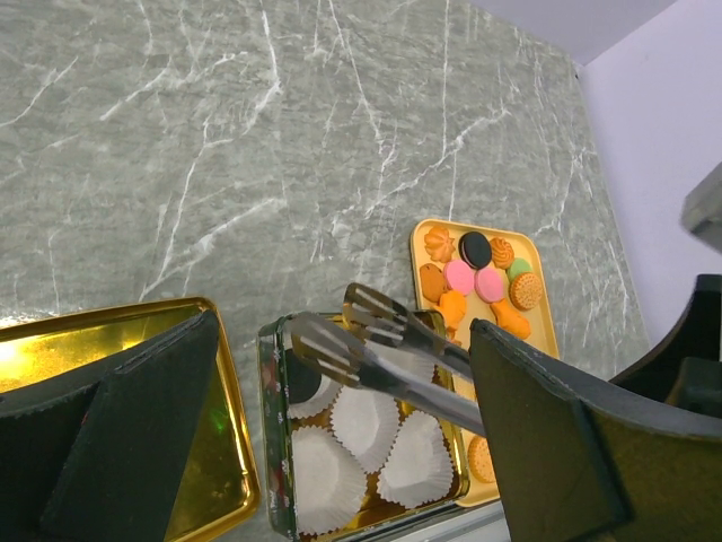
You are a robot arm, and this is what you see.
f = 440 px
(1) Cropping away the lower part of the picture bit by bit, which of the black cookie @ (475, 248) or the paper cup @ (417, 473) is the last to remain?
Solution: the black cookie
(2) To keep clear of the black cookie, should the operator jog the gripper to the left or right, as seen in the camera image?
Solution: left
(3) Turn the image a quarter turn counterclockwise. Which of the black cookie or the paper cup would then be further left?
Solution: the black cookie
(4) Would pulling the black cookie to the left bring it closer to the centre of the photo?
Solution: yes
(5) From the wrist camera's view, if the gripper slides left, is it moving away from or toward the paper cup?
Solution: away from
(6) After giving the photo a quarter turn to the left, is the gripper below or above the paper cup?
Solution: below
